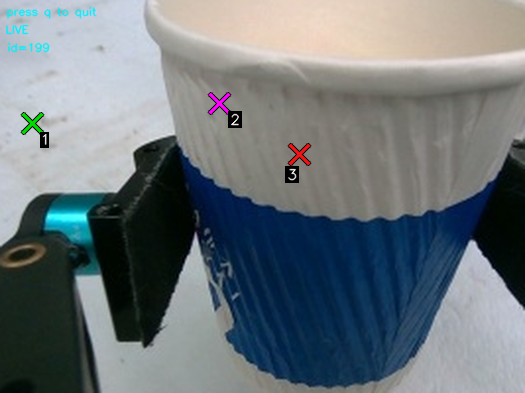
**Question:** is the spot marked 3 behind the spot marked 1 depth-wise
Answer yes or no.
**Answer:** No.

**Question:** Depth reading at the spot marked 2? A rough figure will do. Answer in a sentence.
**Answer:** It's 61 mm away.

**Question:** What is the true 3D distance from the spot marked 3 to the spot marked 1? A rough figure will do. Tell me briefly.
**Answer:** Close to 282 mm.

